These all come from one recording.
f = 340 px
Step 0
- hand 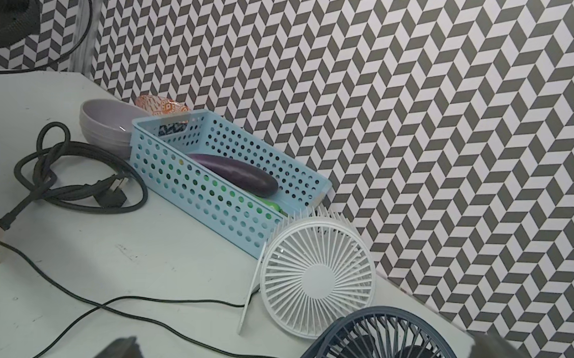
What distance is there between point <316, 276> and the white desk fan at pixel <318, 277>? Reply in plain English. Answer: The distance separating point <316, 276> and the white desk fan at pixel <318, 277> is roughly 3 mm.
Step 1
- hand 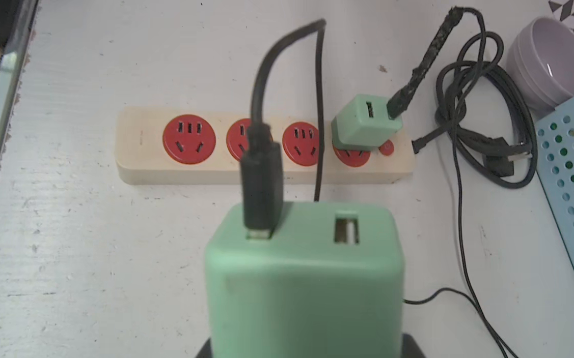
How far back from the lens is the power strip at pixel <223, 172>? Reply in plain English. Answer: The picture puts the power strip at pixel <223, 172> at a depth of 258 mm.
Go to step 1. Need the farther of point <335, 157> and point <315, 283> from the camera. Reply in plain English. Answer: Checking point <335, 157> against point <315, 283>, the farther from the camera turns out to be point <335, 157>.
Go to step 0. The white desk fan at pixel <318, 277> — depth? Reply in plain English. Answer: Looking through the camera, the white desk fan at pixel <318, 277> is about 387 mm away.
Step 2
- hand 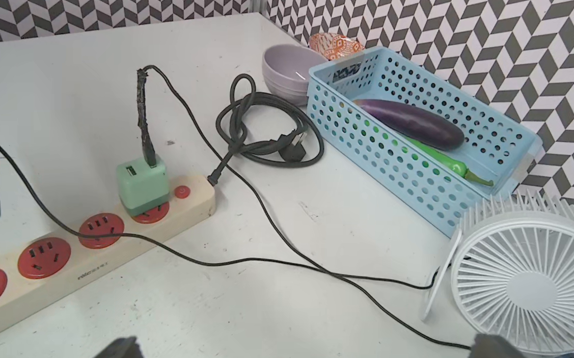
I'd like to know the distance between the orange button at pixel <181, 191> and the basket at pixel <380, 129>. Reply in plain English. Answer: Going straight from the orange button at pixel <181, 191> to the basket at pixel <380, 129> covers 252 mm.
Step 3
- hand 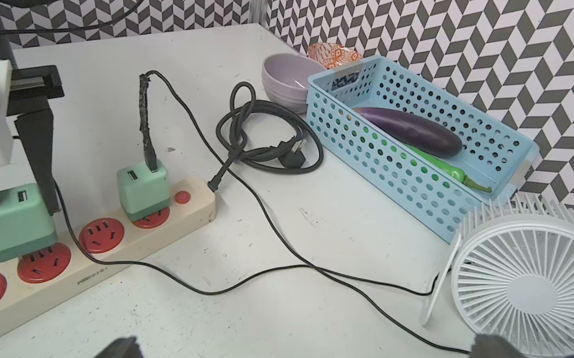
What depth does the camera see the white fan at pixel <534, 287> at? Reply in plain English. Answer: The white fan at pixel <534, 287> lies at roughly 305 mm from the camera.
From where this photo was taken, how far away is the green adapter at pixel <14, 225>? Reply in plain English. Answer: The green adapter at pixel <14, 225> has a depth from the camera of 254 mm.
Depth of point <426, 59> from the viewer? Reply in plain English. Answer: The camera sees point <426, 59> at a depth of 563 mm.
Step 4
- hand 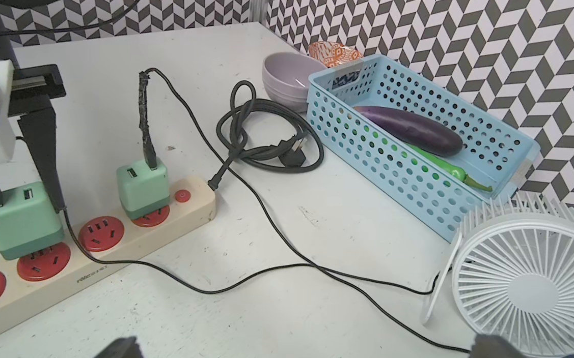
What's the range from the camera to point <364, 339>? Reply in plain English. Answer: Point <364, 339> lies at roughly 331 mm from the camera.
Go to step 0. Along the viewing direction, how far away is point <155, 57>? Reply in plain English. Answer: By my estimate, point <155, 57> is 742 mm from the camera.
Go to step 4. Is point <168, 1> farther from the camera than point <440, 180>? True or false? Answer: True
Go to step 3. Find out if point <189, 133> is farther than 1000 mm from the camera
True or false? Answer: False
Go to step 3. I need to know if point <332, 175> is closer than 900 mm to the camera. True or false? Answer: True
